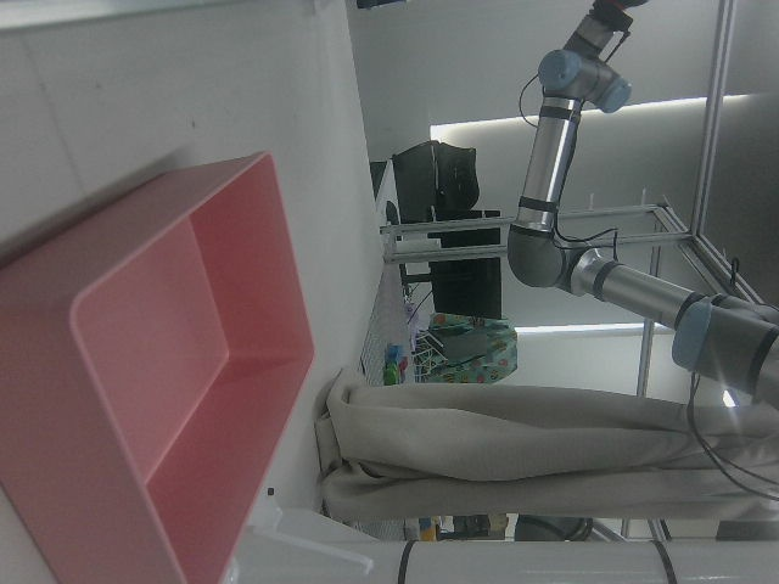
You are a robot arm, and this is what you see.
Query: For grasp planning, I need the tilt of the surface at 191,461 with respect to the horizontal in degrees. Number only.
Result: 89
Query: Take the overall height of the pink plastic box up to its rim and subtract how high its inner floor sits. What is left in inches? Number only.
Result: 3.9
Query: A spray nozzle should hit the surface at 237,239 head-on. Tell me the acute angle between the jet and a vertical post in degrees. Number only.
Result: 90
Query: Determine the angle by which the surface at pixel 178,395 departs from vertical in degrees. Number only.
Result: 90
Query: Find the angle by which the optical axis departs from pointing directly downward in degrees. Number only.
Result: 81
